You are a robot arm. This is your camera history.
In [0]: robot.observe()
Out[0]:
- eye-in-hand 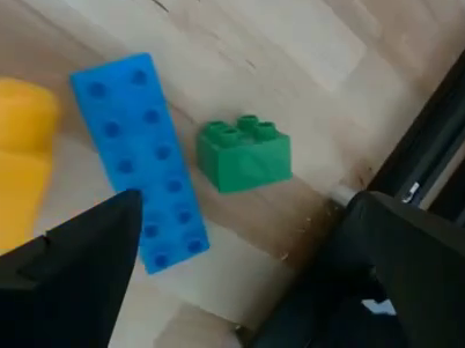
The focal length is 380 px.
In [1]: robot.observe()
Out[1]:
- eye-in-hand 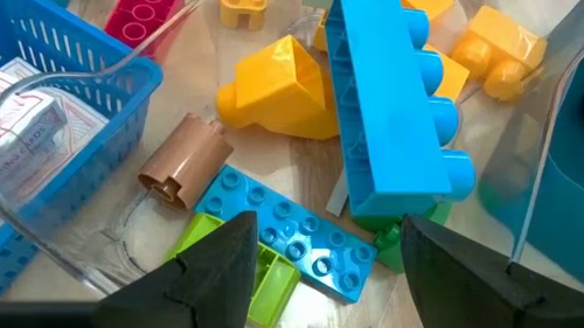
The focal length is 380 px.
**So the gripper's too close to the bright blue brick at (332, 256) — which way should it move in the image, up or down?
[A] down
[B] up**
B

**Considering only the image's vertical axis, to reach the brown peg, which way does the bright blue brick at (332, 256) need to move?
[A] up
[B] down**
A

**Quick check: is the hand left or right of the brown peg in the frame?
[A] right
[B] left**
A

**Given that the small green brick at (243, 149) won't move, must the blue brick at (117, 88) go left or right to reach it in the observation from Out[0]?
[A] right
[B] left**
A

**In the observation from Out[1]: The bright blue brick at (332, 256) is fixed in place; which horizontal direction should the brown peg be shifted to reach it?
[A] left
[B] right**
B

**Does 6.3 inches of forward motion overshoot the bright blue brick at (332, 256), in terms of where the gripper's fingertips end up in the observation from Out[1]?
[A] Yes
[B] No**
A

